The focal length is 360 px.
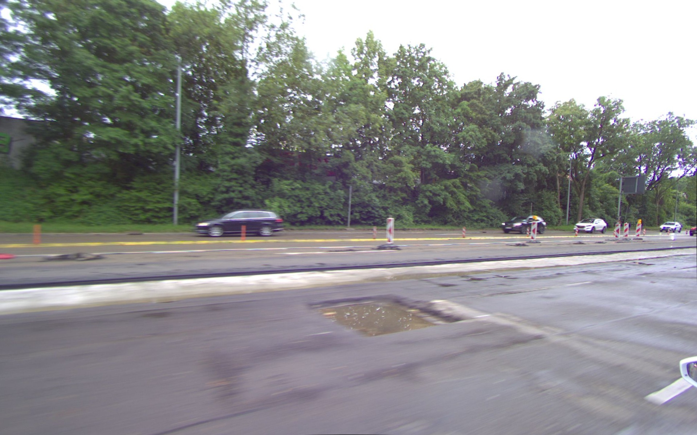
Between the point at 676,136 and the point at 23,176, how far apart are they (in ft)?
246

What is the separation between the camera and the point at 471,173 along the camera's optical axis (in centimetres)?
3529

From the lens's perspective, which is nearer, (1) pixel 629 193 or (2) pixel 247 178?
(2) pixel 247 178

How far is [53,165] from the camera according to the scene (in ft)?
62.1

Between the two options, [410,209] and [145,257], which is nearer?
[145,257]

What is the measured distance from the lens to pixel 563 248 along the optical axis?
1684cm

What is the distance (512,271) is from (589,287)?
2.21 m

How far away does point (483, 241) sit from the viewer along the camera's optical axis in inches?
758

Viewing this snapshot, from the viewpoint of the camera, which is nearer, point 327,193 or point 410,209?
point 327,193

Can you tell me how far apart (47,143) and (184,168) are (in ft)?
24.1

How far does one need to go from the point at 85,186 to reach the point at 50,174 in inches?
125

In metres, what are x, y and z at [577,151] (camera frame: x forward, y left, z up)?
(54.21, -34.24, 9.96)

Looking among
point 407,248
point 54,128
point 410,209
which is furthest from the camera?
point 410,209

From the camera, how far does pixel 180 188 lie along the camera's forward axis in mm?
22246

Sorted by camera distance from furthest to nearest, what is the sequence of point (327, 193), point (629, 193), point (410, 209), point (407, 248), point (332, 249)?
point (629, 193), point (410, 209), point (327, 193), point (407, 248), point (332, 249)

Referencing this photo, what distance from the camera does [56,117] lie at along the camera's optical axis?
22.0 m

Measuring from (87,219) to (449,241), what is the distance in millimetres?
19392

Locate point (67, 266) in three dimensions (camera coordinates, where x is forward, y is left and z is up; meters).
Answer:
(8.06, 6.39, -1.00)

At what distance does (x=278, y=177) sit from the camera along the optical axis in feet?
91.3

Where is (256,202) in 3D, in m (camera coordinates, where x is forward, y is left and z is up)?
(23.93, 6.34, 1.13)

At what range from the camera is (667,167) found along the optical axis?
59360 mm

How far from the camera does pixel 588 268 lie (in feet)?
37.2

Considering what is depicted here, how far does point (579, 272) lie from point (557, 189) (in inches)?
1717
